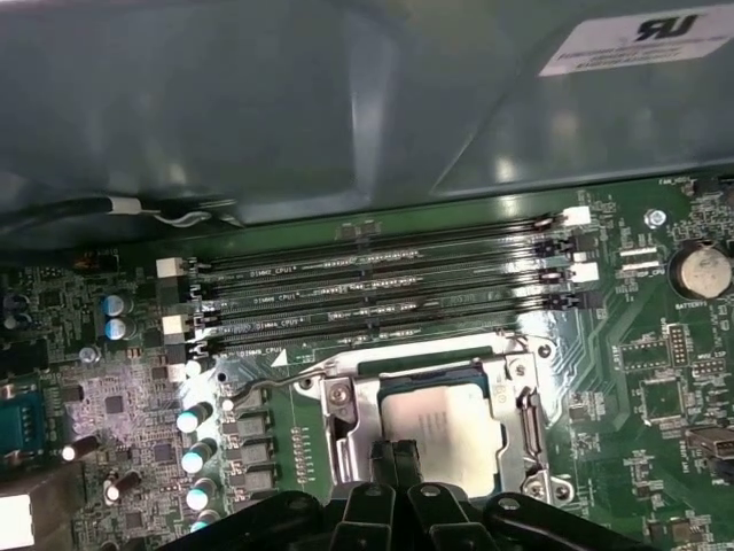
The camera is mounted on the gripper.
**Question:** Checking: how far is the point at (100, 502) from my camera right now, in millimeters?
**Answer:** 176 mm

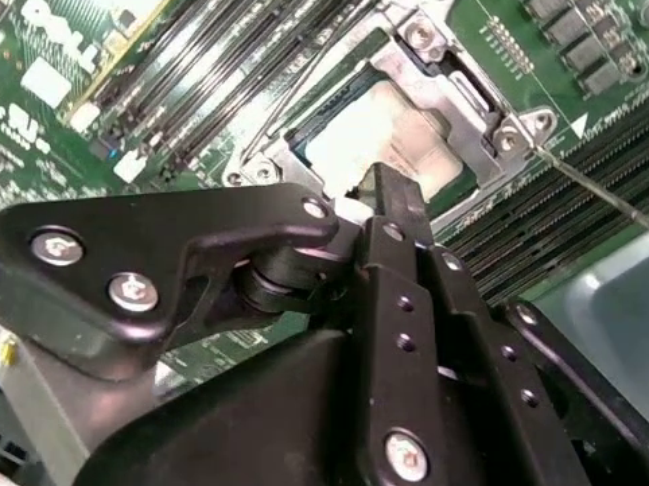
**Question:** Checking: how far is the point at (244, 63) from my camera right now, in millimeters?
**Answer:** 172 mm

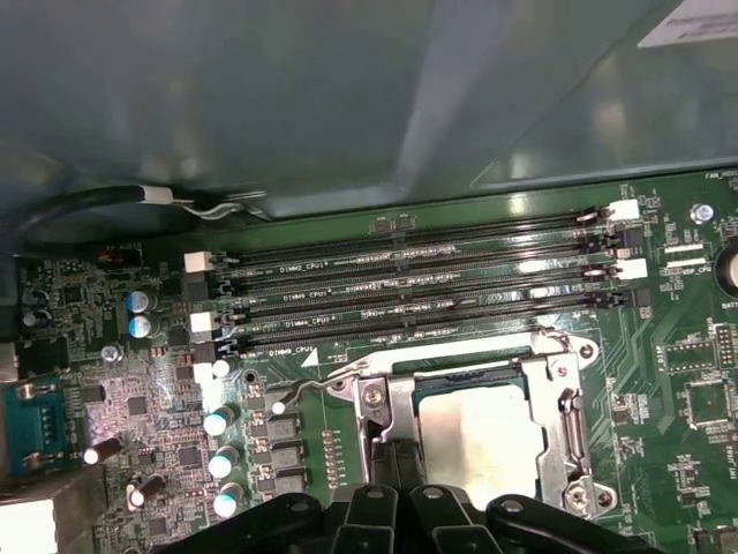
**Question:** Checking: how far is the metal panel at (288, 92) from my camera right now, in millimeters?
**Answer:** 80 mm

